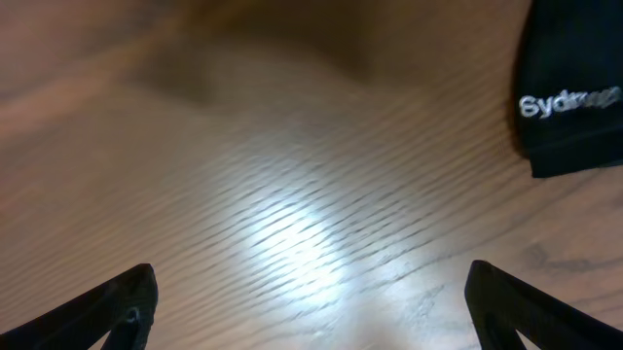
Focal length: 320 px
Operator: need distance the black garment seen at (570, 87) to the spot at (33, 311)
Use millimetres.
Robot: The distance separating the black garment seen at (570, 87) and the spot at (33, 311) is roughly 310 mm.
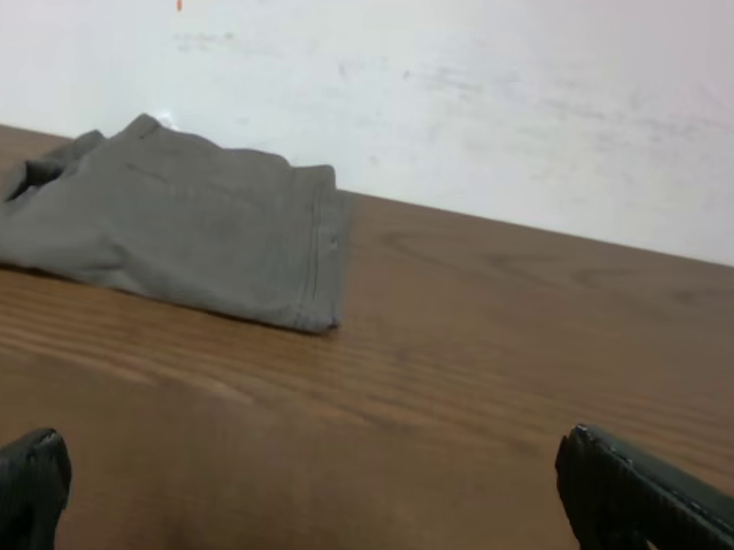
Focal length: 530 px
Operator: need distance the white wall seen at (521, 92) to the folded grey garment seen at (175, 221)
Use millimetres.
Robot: The distance separating the white wall seen at (521, 92) and the folded grey garment seen at (175, 221) is roughly 375 mm.
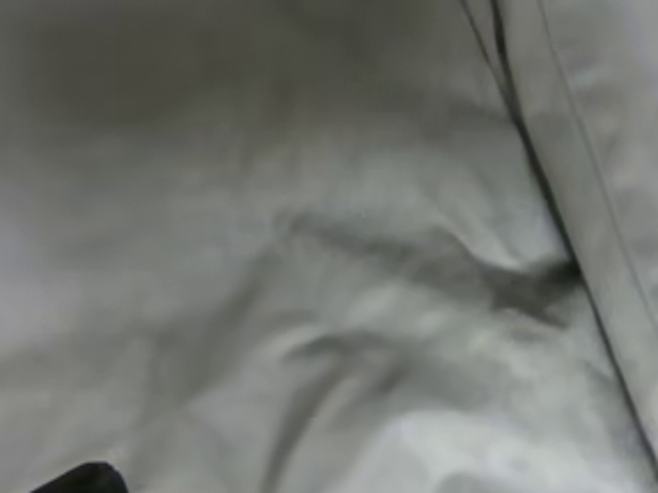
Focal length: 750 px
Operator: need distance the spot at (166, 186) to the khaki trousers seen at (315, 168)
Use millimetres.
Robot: The distance separating the spot at (166, 186) and the khaki trousers seen at (315, 168) is roughly 36 mm.
